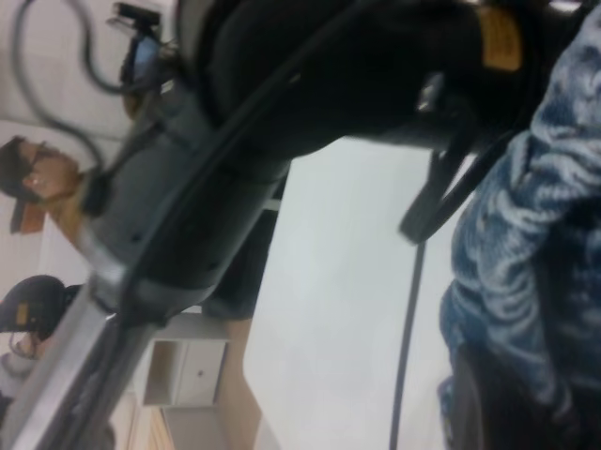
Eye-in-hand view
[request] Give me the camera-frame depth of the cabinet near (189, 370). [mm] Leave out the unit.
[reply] 2927
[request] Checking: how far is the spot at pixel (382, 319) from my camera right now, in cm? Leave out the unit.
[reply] 51.9
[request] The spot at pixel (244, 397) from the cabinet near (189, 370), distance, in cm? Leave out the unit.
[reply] 43.7
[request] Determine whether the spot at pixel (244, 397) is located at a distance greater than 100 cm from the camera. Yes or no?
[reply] Yes
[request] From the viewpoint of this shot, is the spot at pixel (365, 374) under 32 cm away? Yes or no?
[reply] No
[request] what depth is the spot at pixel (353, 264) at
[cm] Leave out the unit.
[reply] 57.7
